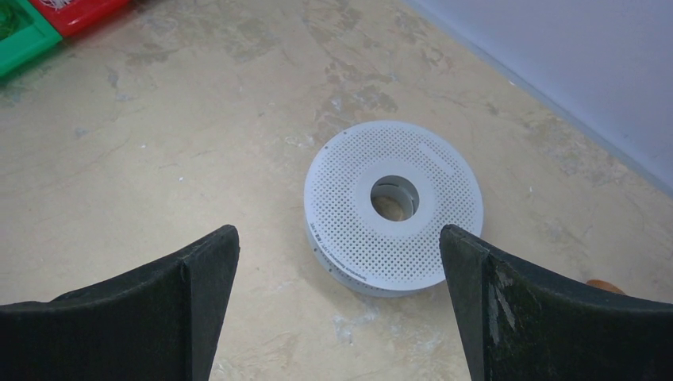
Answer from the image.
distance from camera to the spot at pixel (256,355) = 37 centimeters
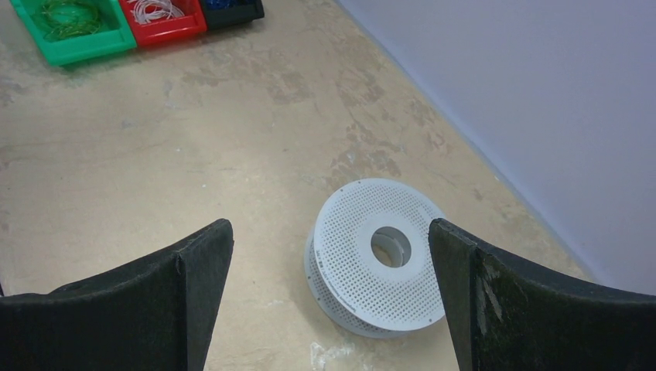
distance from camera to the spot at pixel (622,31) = 45 centimeters
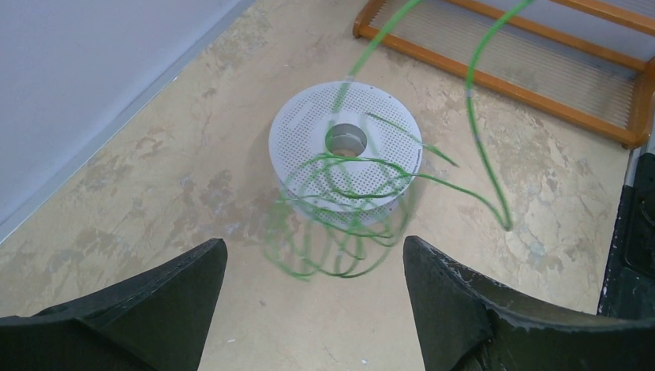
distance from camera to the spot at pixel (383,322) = 41 centimeters
